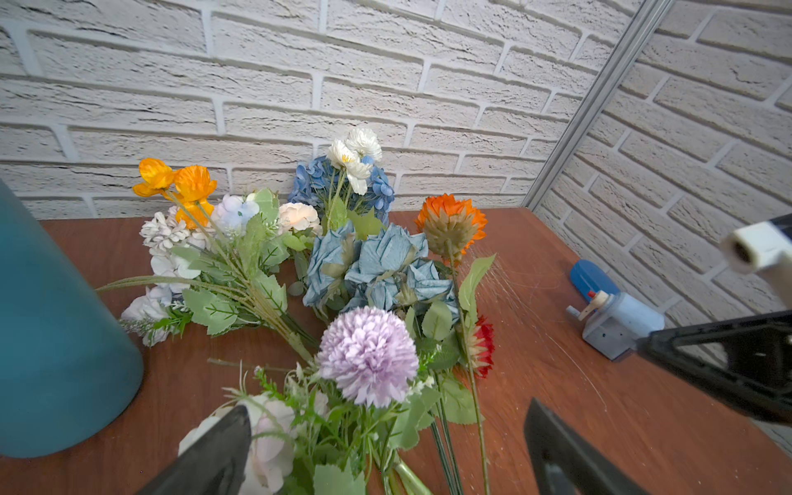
Prompt: To grab the small red bloom, do I steer left or right?
Response: right

Prompt: The teal vase, relative to the gripper: left side or right side?
Response: left

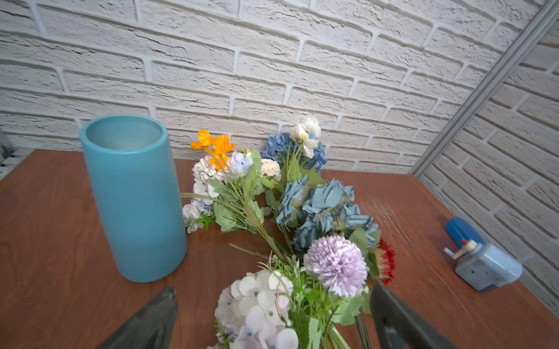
Prompt: To grab the teal vase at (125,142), do I steer left or right?
Response: left

